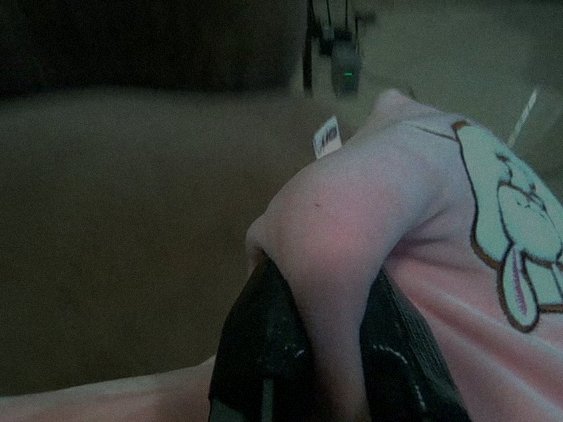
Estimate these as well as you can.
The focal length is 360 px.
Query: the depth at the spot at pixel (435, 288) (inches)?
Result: 3.9 inches
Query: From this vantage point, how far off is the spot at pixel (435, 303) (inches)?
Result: 3.9 inches
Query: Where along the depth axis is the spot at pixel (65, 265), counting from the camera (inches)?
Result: 8.6 inches
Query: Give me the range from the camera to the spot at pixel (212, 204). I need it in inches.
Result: 10.5 inches
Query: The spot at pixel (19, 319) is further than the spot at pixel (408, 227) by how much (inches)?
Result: 4.4 inches
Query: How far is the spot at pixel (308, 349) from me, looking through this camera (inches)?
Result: 2.4 inches
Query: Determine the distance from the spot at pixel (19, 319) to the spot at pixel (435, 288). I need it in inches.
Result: 8.3 inches
